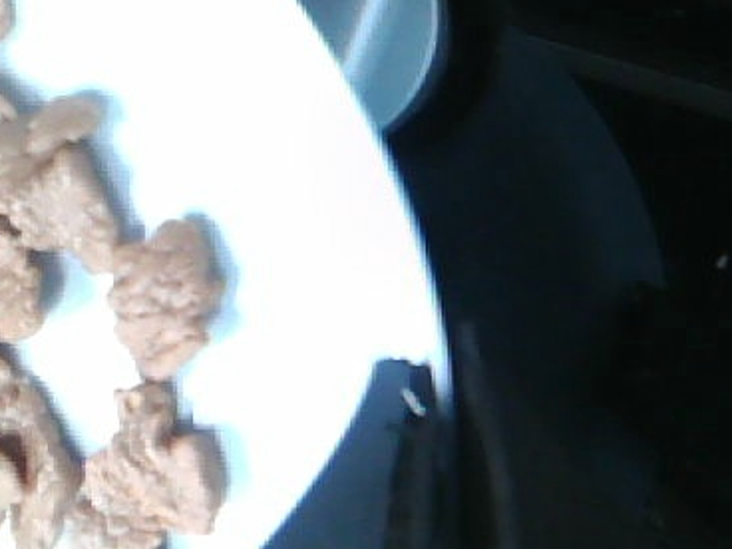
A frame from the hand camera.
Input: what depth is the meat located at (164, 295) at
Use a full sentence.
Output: Looking through the camera, the meat located at (164, 295) is about 0.141 metres away.
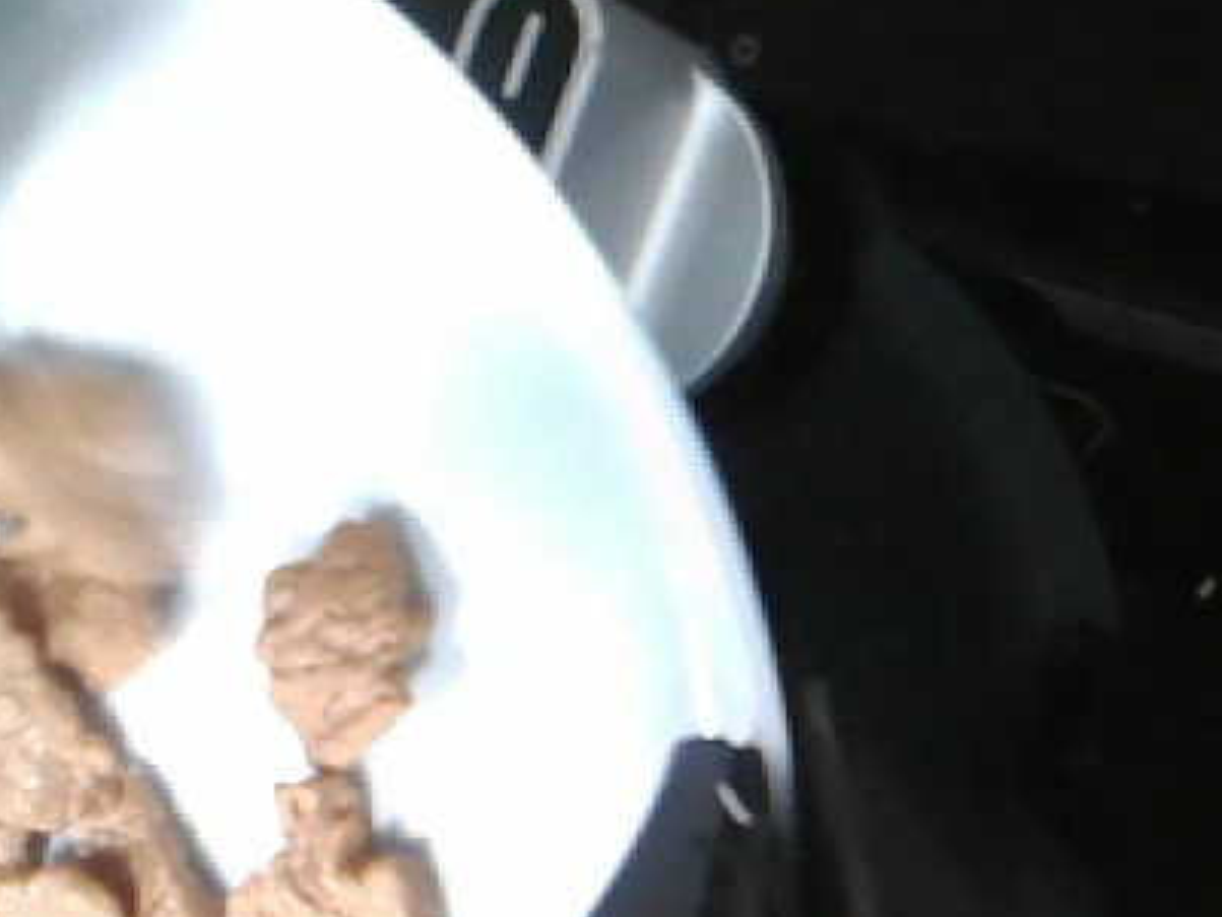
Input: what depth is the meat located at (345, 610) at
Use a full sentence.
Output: Looking through the camera, the meat located at (345, 610) is about 0.137 metres away.
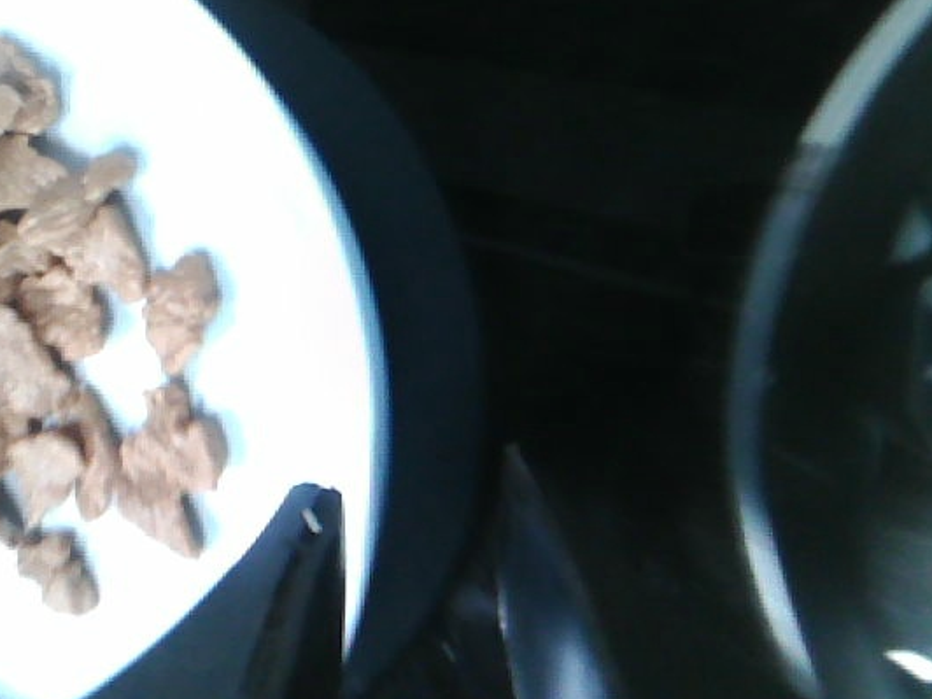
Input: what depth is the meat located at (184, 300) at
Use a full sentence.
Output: Looking through the camera, the meat located at (184, 300) is about 0.170 metres away.
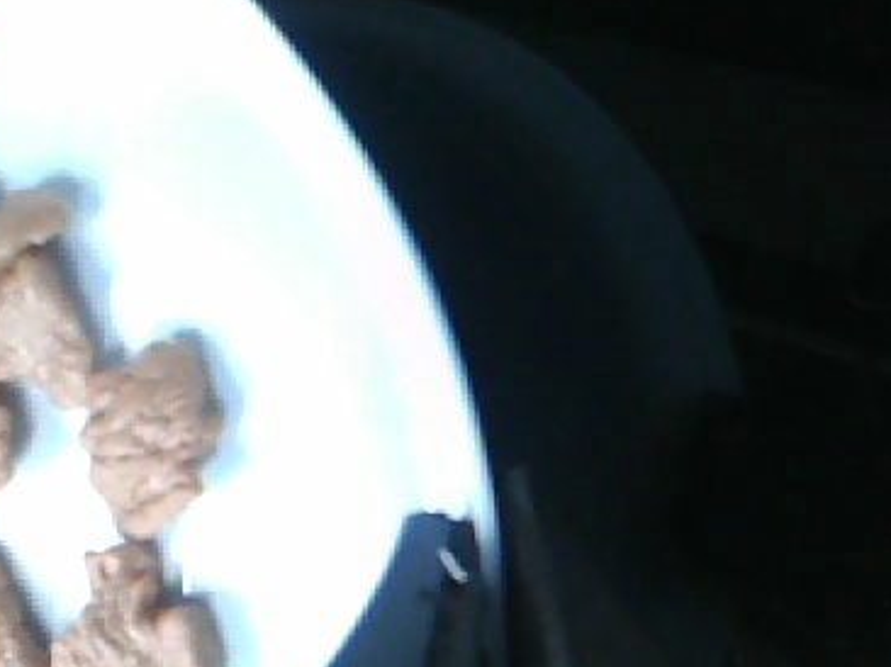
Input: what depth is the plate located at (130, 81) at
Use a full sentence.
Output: Looking through the camera, the plate located at (130, 81) is about 0.148 metres away.
